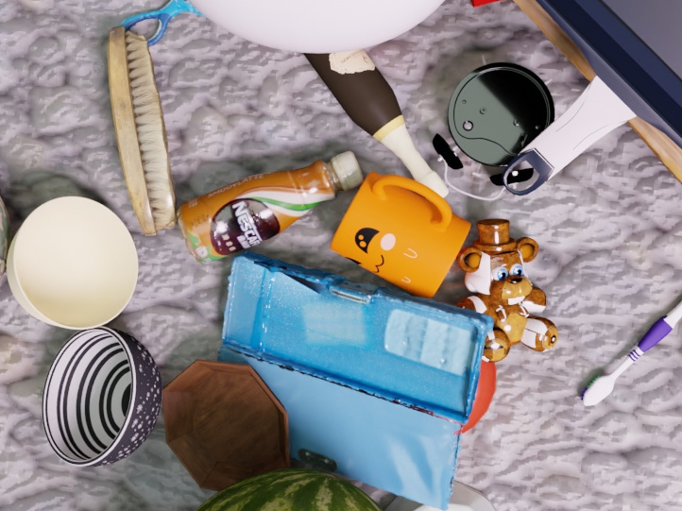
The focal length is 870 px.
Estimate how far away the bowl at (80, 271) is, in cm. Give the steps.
Opposite edges: (74, 196), (74, 330)
True size across the line of sight ≈ 12.1 cm
Size in the image = 330 - 196 = 134 px
Depth = focal length · true size / size in the image = 870 · 12.1 / 134 = 78.6 cm
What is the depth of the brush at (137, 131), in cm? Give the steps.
Opposite edges: (121, 26), (158, 231)
True size across the line of sight ≈ 19.1 cm
Size in the image = √((158 - 121)² + (231 - 26)²) = 208 px
Depth = focal length · true size / size in the image = 870 · 19.1 / 208 = 79.9 cm
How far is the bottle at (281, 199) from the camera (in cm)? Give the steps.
Opposite edges: (184, 238), (361, 167)
True size across the line of sight ≈ 17.0 cm
Size in the image = √((361 - 184)² + (238 - 167)²) = 191 px
Depth = focal length · true size / size in the image = 870 · 17.0 / 191 = 77.4 cm
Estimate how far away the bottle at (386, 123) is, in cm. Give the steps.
Opposite edges: (336, 52), (442, 196)
True size across the line of sight ≈ 15.8 cm
Size in the image = √((442 - 336)² + (196 - 52)²) = 179 px
Depth = focal length · true size / size in the image = 870 · 15.8 / 179 = 76.8 cm
